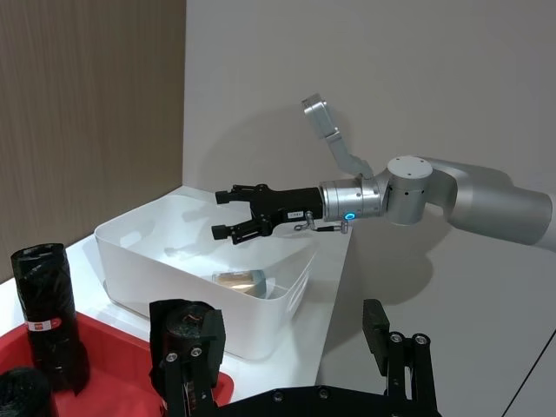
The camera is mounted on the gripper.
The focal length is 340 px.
Prompt: Could you work out the distance between the point at 118,20 and the point at 402,66? Measure in mm. No need to be exact. Just the number.
Response: 547

Prompt: Tell me the distance from the camera to the point at 536,364. Measure in mm. No need to be exact. Just the number.
Response: 794

Prompt: what depth is the point at 173,158 at
Measure in mm. No need to be exact. Just the number.
Response: 893

Prompt: From the point at 465,388, how far is the point at 475,153? Measure in mm. No need to be exact. Just the number.
Response: 608

Prompt: Where along the depth axis is the point at 34,402, counting from the camera? Measure in mm. No need to be exact. Just the number.
Response: 209

Prompt: I want the depth gap: how far behind the point at 118,20 is the point at 465,388? Measure in mm. No need to be exact. Just the number.
Response: 244

Prompt: The point at 475,153 — depth? Measure in mm. No need to be exact. Just the number.
Response: 686

